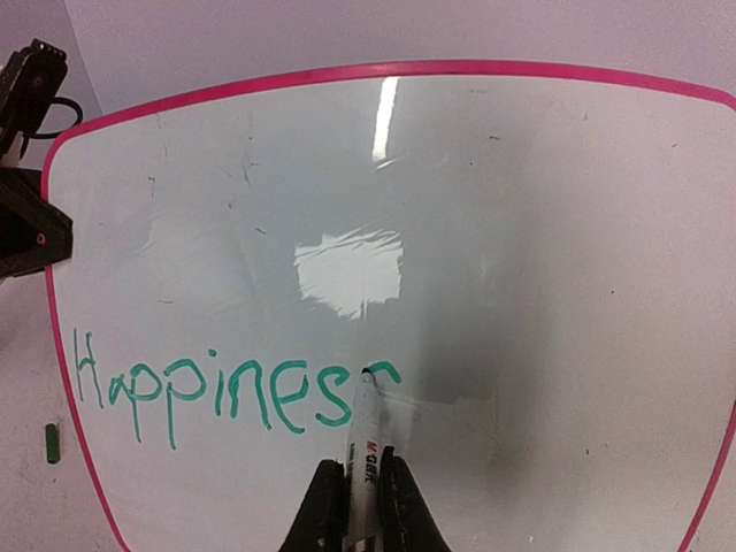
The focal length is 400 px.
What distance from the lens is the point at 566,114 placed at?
12.2cm

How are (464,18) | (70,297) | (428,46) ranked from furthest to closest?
(428,46), (464,18), (70,297)

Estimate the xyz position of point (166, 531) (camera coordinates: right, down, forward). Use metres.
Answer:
(-0.115, 0.151, 0.183)

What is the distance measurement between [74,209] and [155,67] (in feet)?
1.76

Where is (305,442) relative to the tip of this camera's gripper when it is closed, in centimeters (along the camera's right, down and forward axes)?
(-2.5, 1.9, 6.3)

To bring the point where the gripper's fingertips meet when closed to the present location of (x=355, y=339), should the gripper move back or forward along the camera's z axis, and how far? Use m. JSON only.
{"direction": "forward", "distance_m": 0.053}

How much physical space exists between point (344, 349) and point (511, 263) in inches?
2.72

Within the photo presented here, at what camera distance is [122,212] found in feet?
0.52

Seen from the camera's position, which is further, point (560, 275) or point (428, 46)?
point (428, 46)

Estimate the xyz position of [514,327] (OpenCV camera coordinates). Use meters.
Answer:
(0.057, 0.018, 0.137)

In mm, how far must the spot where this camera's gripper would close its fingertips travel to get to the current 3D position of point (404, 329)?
61

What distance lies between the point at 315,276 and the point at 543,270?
83 millimetres

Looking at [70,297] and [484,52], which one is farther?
[484,52]

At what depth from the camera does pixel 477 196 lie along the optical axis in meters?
0.13

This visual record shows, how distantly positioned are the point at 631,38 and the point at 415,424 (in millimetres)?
464

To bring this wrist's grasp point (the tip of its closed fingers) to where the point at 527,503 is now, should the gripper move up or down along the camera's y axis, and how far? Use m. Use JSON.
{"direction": "down", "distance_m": 0.048}

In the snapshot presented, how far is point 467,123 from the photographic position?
129mm

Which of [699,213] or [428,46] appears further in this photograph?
[428,46]

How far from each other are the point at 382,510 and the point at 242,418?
10.9 cm

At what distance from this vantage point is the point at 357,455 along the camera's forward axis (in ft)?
0.29

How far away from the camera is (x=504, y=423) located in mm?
142

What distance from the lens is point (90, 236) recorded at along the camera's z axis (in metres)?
0.16

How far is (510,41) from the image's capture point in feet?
1.24

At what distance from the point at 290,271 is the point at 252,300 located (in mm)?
20

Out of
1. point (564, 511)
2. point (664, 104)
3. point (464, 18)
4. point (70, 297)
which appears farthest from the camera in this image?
point (464, 18)

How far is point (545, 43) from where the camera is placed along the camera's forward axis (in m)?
0.36

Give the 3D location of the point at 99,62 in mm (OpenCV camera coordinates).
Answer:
(-493, -408, 564)
